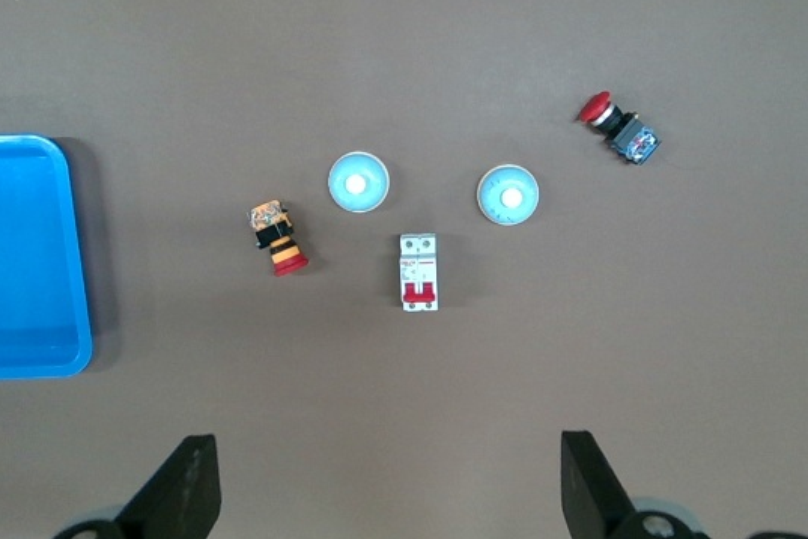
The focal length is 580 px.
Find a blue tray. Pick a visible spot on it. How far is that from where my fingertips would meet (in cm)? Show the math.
Where the fingertips would meet: at (389, 443), depth ~ 16.4 cm
Blue tray: at (14, 295), depth ~ 64.7 cm
Ahead = object depth - fingertip depth = 64.7 - 16.4 = 48.3 cm
Right of the fingertips ~ -45.3 cm
Down from the fingertips ~ 1.3 cm
Straight-line distance = sqrt(ahead**2 + right**2 + down**2) = sqrt(48.3**2 + (-45.3)**2 + 1.3**2) = 66.2 cm
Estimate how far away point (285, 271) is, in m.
0.608
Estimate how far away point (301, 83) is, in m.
0.609
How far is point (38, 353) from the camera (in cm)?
64.4
